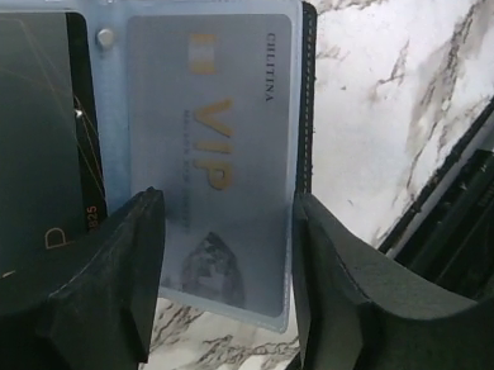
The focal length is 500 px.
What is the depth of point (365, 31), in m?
0.213
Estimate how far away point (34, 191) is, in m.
0.134
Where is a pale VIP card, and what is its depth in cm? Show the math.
Position in the image: (212, 117)
Edge pixels: (211, 16), (217, 301)
Span in pixels = √((217 - 211)² + (301 - 16)²) = 285 px
Actual span ≈ 8.3 cm
Depth = focal length · actual span / span in pixels = 500 · 8.3 / 285 = 14.6 cm
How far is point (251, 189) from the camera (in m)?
0.136
